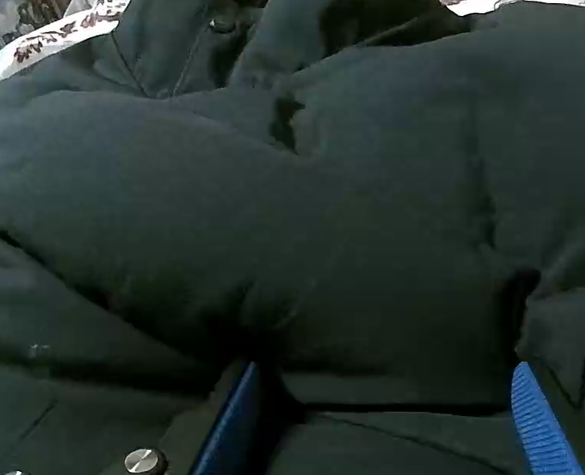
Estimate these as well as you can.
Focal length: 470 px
pixel (161, 415) camera depth:
11.0cm
lens-to-pixel (164, 232) distance:
11.8cm
depth reading for pixel (191, 204):
12.0cm
pixel (542, 322) z-depth:
10.0cm
depth reading for pixel (289, 392):
11.3cm
pixel (75, 421) distance to camera:
10.6cm
